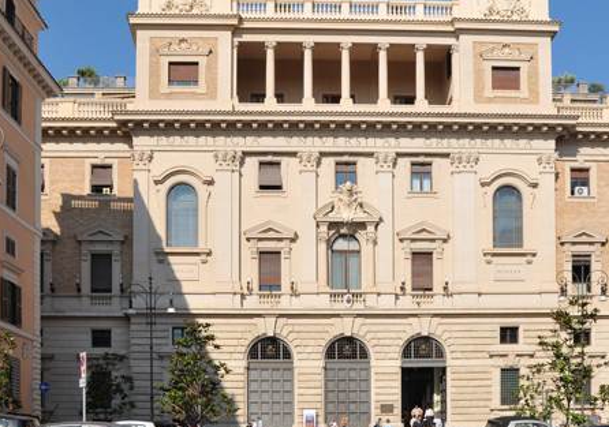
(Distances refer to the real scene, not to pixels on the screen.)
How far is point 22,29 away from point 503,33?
25.4m

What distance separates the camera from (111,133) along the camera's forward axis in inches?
2300

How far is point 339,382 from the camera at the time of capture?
55569 mm

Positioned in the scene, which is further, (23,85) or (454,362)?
(454,362)

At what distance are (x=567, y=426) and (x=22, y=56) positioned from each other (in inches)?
919

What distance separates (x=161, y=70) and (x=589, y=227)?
22850mm

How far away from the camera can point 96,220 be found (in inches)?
2291

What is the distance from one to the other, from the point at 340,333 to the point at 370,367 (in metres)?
2.17

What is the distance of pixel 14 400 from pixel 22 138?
10389mm

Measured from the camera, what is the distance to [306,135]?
5719cm

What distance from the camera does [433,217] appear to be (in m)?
56.8

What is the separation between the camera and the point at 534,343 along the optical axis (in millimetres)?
55449

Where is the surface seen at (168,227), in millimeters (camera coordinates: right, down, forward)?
(-6618, 659, 56642)

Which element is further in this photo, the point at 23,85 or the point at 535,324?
the point at 535,324

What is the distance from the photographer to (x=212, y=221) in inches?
2224

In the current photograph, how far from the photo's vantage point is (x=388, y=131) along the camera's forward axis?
57.1 meters

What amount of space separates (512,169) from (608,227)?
6.00m

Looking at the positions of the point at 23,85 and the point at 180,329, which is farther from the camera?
the point at 180,329

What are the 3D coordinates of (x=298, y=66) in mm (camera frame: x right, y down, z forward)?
(-325, -7792, 60892)

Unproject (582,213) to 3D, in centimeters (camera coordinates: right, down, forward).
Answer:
(1415, 0, 5844)

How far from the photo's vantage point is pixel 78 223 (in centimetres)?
5820
